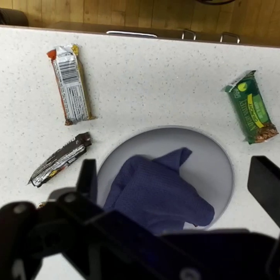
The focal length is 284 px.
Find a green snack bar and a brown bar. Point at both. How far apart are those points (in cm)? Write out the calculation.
Green snack bar: at (251, 109), depth ≈ 46.3 cm
Brown bar: at (60, 159), depth ≈ 47.7 cm
Gap across the image ≈ 32.5 cm
Depth gap = 47.7 - 46.3 = 1.4 cm
Distance = sqrt(gap across the image^2 + depth gap^2) = sqrt(32.5^2 + 1.4^2) = 32.5 cm
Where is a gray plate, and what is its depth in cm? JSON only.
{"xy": [210, 167], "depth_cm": 52.5}
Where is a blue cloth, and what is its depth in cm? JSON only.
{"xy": [158, 194], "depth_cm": 46.8}
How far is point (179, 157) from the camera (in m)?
0.492
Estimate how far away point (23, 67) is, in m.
0.434
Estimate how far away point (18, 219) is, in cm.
10.0
